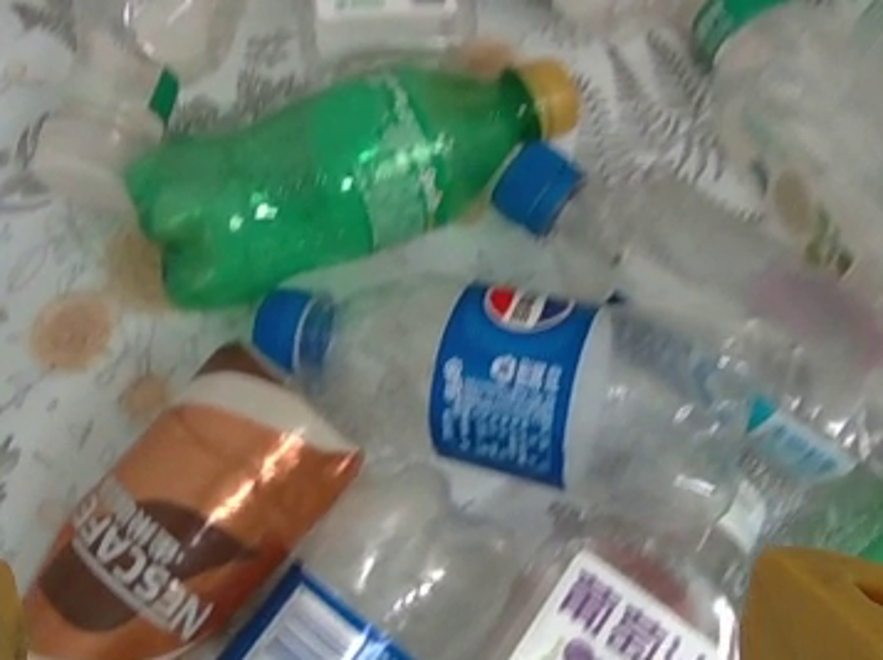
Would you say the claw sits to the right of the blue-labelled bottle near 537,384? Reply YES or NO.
NO
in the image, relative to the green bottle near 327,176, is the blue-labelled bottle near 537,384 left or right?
right
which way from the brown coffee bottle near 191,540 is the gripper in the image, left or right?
right
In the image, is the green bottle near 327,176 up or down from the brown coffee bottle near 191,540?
up
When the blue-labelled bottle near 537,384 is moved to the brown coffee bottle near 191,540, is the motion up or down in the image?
down
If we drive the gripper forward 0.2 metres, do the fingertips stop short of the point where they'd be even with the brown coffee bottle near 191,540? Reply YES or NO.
NO
